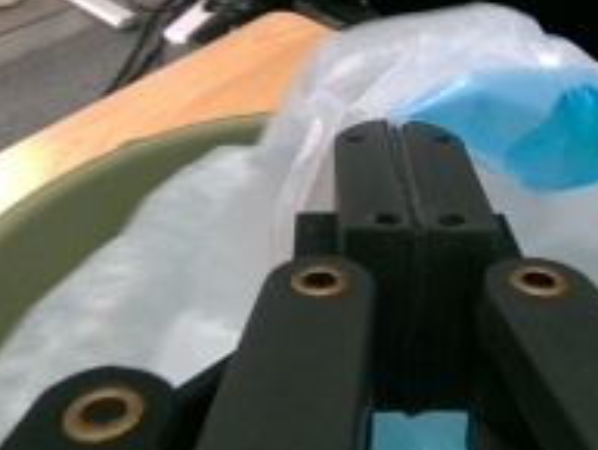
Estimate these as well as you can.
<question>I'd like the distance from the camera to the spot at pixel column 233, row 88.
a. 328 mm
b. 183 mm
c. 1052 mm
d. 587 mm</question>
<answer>d</answer>
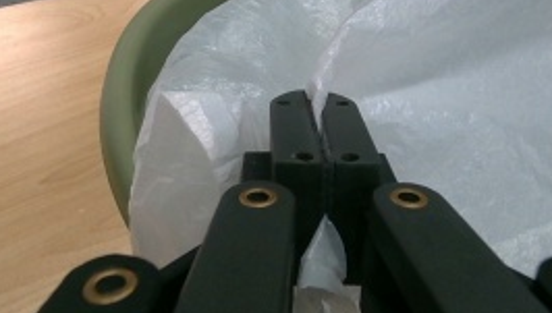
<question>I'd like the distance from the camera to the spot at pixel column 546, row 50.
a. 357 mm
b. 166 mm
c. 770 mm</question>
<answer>b</answer>
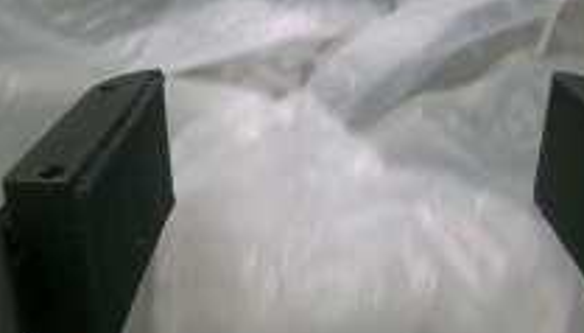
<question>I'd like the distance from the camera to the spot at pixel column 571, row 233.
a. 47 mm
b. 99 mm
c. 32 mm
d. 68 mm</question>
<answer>b</answer>
